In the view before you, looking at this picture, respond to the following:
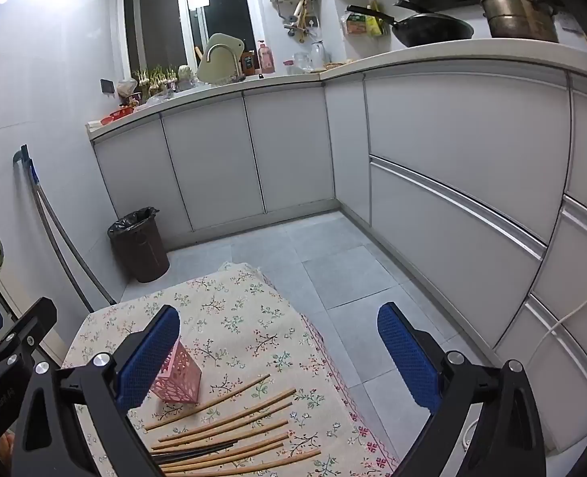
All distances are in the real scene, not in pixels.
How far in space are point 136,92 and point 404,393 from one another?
2.12m

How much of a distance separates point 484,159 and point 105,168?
1.49 meters

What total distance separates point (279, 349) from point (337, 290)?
0.52 metres

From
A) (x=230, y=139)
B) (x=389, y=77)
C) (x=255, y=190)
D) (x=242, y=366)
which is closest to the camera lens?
(x=242, y=366)

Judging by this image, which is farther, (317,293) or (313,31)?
(313,31)

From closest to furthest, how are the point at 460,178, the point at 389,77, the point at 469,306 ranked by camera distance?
the point at 460,178
the point at 469,306
the point at 389,77

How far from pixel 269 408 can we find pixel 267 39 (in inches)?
76.19

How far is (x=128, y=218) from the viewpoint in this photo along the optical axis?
3.456 ft

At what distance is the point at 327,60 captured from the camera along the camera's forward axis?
1351mm

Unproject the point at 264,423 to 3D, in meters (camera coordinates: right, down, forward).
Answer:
(-0.038, 0.269, 0.282)

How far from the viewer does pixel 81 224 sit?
0.74 metres

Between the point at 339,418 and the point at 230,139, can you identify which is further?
the point at 230,139

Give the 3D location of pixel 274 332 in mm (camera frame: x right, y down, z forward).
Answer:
(-33, 173, 430)

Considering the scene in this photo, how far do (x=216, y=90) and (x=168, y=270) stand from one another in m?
0.91

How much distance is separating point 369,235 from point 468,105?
0.83m

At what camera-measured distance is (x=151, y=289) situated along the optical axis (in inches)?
39.60

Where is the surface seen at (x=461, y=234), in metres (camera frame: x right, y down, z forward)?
(0.443, -0.009, 0.538)

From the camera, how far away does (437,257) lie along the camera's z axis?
2.166ft

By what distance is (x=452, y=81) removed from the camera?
0.40 meters

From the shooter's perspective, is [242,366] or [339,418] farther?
[242,366]

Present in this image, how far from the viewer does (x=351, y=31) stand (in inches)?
42.44

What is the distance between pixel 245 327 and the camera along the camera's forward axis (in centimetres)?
43.8

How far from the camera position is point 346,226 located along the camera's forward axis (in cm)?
128.3
